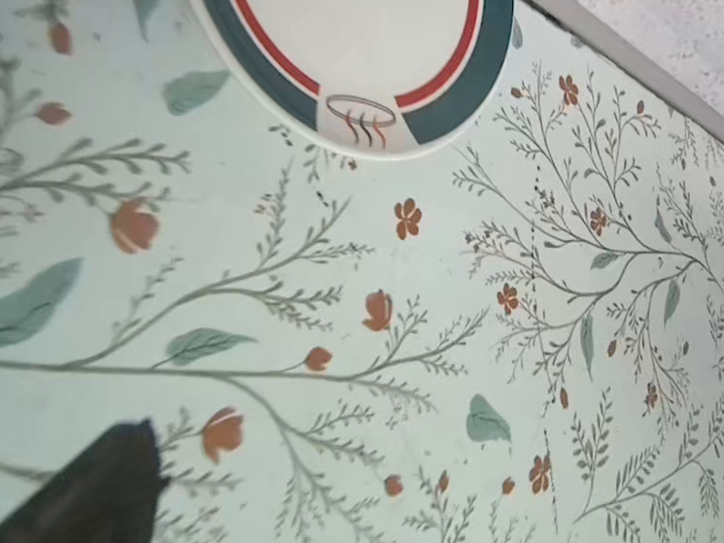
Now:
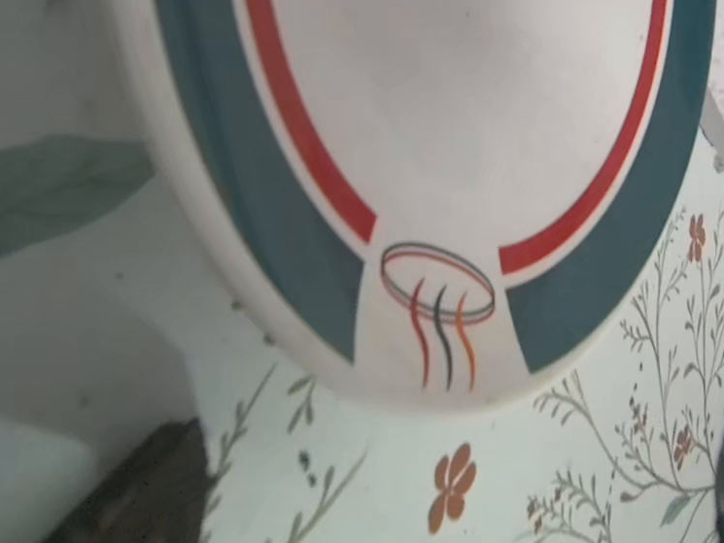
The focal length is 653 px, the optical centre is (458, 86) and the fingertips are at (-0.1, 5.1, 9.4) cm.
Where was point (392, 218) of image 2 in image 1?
[328, 85]
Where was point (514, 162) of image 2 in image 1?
[393, 54]
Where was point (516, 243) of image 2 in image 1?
[406, 93]
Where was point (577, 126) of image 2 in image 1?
[429, 32]
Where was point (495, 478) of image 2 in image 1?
[436, 218]
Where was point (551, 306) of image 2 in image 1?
[432, 116]
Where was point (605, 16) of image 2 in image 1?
out of view
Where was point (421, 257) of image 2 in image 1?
[348, 101]
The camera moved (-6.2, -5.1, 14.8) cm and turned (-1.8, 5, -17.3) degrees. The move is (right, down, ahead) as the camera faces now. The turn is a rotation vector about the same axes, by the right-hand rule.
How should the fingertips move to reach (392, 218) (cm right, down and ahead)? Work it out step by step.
Match in image 1: (328, 85)
Lens distortion: small
Corrected for the turn = (328, 85) rotated by (1.8, -5, 17.3) degrees = (278, 16)
Disparity in y = 16 − 218 = -202 px
Pixels from centre = 16 − 86 = -70 px
Depth = (focal length × move down − pixels from centre × move ahead) / disparity = (653 × (-5.1) − (-70) × 14.8) / (-202) = (-3330.3 − (-1036)) / (-202) = -2294.3 / (-202) = 11.4 cm
Right of the camera ≈ -1.1 cm
Down from the camera ≈ 2.1 cm
From the fingertips = (right, down, depth) − fingertips = (-1.1, 2.1, 11.4) − (-0.1, 5.1, 9.4) = (-1.0, -3.0, 2.0) cm
Between the fingers? no
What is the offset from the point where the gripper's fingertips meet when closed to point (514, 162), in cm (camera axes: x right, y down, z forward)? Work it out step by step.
Match in image 1: (393, 54)
Lens distortion: small
Corrected for the turn = (393, 54) rotated by (1.8, -5, 17.3) degrees = (351, 6)
Disparity in x = 351 − 514 = -163 px
Pixels from centre = 351 − 458 = -107 px
Depth = (focal length × move right − pixels from centre × move ahead) / disparity = (653 × (-6.2) − (-107) × 14.8) / (-163) = (-4048.6 − (-1583.6)) / (-163) = -2465 / (-163) = 15.1 cm
Right of the camera = (x − centre x) × depth / focal length = (514 − 458) × 15.1 / 653 = 1.3 cm
Down from the camera = (y − centre y) × depth / focal length = (162 − 86) × 15.1 / 653 = 1.8 cm
From the fingertips = (right, down, depth) − fingertips = (1.3, 1.8, 15.1) − (-0.1, 5.1, 9.4) = (1.4, -3.3, 5.7) cm
Between the fingers? no
